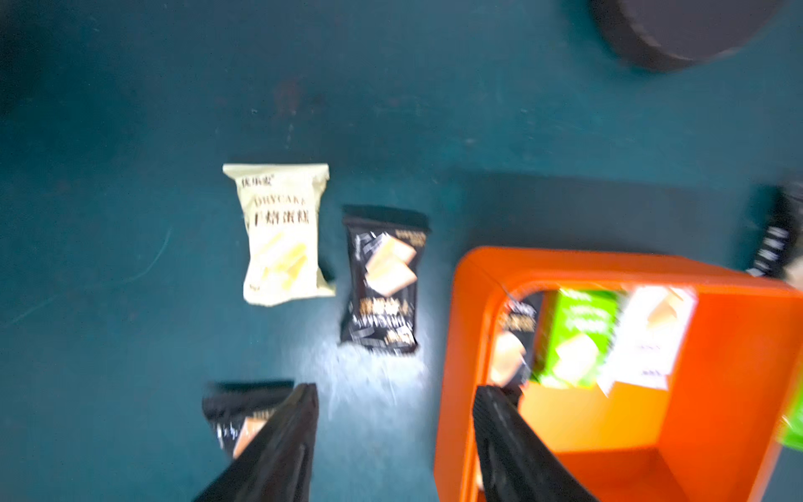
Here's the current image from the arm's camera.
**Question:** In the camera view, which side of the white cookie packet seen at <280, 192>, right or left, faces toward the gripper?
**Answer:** right

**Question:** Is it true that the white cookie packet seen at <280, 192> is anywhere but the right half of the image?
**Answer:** yes

